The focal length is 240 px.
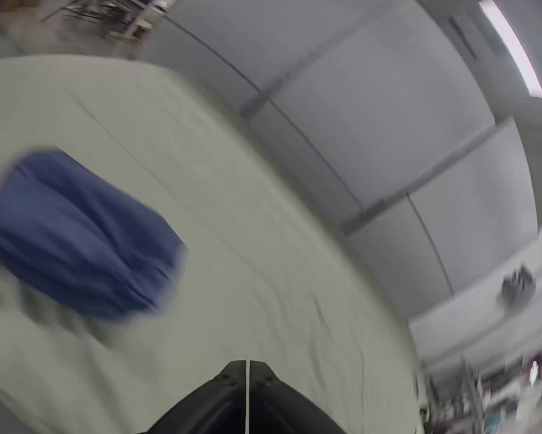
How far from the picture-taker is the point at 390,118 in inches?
51.09

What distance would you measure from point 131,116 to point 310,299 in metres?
0.57

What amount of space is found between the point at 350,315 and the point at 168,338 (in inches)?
21.67

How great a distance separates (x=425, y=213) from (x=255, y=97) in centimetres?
133.2

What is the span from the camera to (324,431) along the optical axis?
5.3 centimetres

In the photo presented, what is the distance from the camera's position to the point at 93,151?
30.7 cm

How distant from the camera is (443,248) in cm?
153.6

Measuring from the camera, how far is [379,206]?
4.995 ft

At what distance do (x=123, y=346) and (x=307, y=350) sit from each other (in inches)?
12.87

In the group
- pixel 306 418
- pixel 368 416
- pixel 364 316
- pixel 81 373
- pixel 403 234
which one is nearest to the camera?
pixel 306 418

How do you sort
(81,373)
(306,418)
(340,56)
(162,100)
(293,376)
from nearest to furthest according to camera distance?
(306,418) → (81,373) → (293,376) → (162,100) → (340,56)

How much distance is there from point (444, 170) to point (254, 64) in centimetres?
135.3

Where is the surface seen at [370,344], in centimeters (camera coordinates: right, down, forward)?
(31.9, 37.7, 63.1)

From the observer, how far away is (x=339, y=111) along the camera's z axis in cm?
133.9

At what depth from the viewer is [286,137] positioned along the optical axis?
4.781 ft

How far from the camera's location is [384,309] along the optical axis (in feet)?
3.23

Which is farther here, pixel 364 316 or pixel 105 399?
pixel 364 316

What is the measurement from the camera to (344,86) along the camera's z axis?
127.3cm

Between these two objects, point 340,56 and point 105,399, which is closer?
point 105,399

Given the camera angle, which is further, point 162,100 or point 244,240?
point 162,100

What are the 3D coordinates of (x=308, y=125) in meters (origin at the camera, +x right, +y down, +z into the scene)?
(0.232, -0.558, 1.404)

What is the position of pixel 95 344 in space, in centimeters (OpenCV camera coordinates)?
(-16.9, 11.6, 16.5)

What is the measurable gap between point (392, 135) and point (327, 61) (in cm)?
57.9
